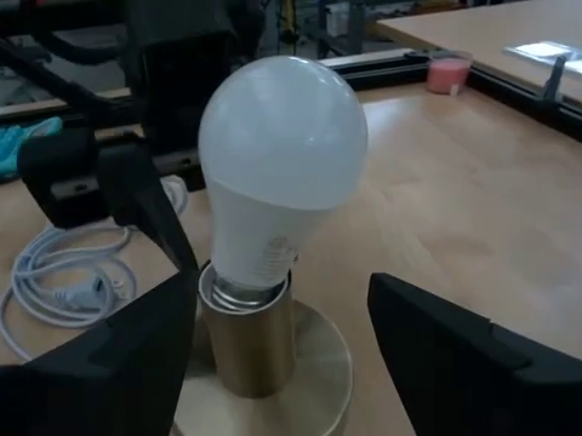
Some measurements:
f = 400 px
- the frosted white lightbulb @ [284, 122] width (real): 1.8 inches
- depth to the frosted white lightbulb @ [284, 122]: 3.9 inches
